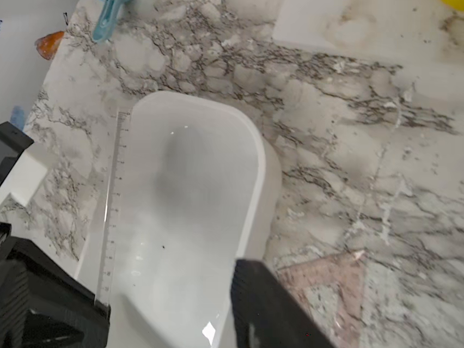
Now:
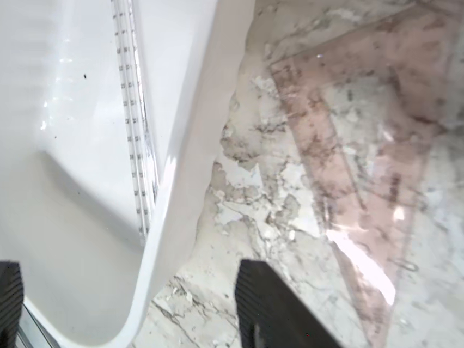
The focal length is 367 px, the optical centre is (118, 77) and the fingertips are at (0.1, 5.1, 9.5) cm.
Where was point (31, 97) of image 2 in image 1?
[121, 252]
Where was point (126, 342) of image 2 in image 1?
out of view
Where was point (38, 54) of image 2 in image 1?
[130, 222]
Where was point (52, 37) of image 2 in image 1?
[139, 213]
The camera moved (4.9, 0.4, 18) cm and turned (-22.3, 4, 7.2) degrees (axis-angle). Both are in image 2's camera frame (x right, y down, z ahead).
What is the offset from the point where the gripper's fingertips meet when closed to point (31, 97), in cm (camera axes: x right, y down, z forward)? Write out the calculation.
Match in image 1: (121, 252)
Lens distortion: small
Corrected for the turn = (121, 252) rotated by (22.3, -4, -7.2) degrees = (107, 98)
Parallax in x = 107 - 31 = 76 px
Pixels from centre = 107 - 118 = -11 px
Depth = (focal length * move right - pixels from centre * move ahead) / parallax = (367 * 4.9 - (-11) * 18) / 76 = (1798.3 - (-198)) / 76 = 1996.3 / 76 = 26.3 cm
Right of the camera = (x - centre x) * depth / focal length = (31 - 118) * 26.3 / 367 = -6.2 cm
Down from the camera = (y - centre y) * depth / focal length = (97 - 77) * 26.3 / 367 = 1.4 cm
From the fingertips = (right, down, depth) - fingertips = (-6.2, 1.4, 26.3) - (0.1, 5.1, 9.5) = (-6.3, -3.7, 16.8) cm
Is that point where the fingertips would close? no
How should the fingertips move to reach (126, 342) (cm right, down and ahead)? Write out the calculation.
Match in image 1: out of view, so can't triangulate
Estimated depth ~ 14.7 cm
Right of the camera ~ 0.3 cm
Down from the camera ~ 9.9 cm
From the fingertips = (right, down, depth) - fingertips = (0.3, 9.9, 14.7) - (0.1, 5.1, 9.5) = (0.2, 4.8, 5.2) cm
Is that point where the fingertips would close? no
